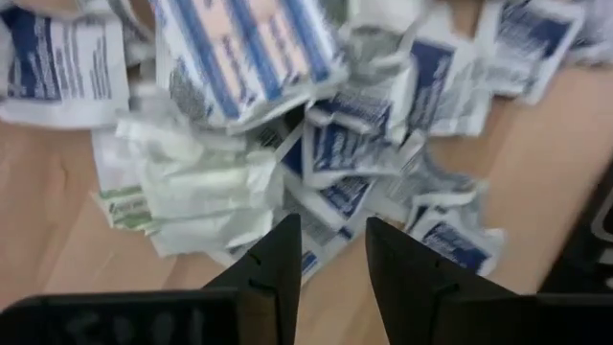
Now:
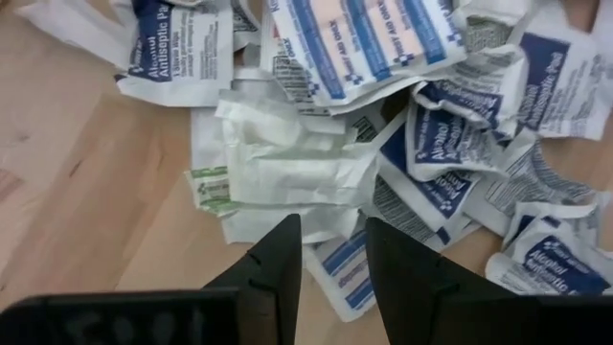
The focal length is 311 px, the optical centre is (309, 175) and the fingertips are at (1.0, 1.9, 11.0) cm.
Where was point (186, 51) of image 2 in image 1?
[73, 69]
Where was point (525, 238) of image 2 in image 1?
[420, 225]
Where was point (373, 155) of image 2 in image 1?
[275, 165]
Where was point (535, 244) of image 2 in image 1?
[429, 230]
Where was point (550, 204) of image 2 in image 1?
[440, 195]
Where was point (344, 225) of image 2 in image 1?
[263, 226]
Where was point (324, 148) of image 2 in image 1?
[230, 159]
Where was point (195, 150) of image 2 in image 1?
[101, 171]
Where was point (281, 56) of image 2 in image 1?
[176, 73]
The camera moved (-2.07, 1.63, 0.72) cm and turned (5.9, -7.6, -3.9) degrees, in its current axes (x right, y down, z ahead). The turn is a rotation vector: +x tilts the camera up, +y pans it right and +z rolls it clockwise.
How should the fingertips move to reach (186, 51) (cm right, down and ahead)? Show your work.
Same point in image 1: (73, 69)
Lens distortion: small
With the camera's turn undone = (73, 69) rotated by (-5.9, 7.6, 3.9) degrees = (144, 98)
Parallax in y = 98 - 51 = 47 px
Pixels from centre = 98 - 175 = -77 px
Depth = (focal length * move down - pixels from centre * move ahead) / parallax = (311 * 1.63 - (-77) * 0.72) / 47 = (506.93 - (-55.44)) / 47 = 562.37 / 47 = 12.0 cm
Right of the camera = (x - centre x) * depth / focal length = (186 - 309) * 12.0 / 311 = -4.7 cm
Down from the camera = (y - centre y) * depth / focal length = (51 - 175) * 12.0 / 311 = -4.8 cm
From the fingertips = (right, down, depth) - fingertips = (-4.7, -4.8, 12.0) - (1.0, 1.9, 11.0) = (-5.7, -6.7, 1.0) cm
If I closed now, would that point be between the fingertips? no
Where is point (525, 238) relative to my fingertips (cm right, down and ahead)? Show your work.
Same point in image 1: (420, 225)
Lens distortion: small
With the camera's turn undone = (420, 225) rotated by (-5.9, 7.6, 3.9) degrees = (467, 272)
Parallax in x = 467 - 525 = -58 px
Pixels from centre = 467 - 309 = 158 px
Depth = (focal length * move right - pixels from centre * move ahead) / parallax = (311 * (-2.07) - 158 * 0.72) / (-58) = (-643.77 - 113.76) / (-58) = -757.53 / (-58) = 13.1 cm
Right of the camera = (x - centre x) * depth / focal length = (525 - 309) * 13.1 / 311 = 9.1 cm
Down from the camera = (y - centre y) * depth / focal length = (238 - 175) * 13.1 / 311 = 2.7 cm
From the fingertips = (right, down, depth) - fingertips = (9.1, 2.7, 13.1) - (1.0, 1.9, 11.0) = (8.1, 0.8, 2.1) cm
If I closed now, would that point be between the fingertips? no
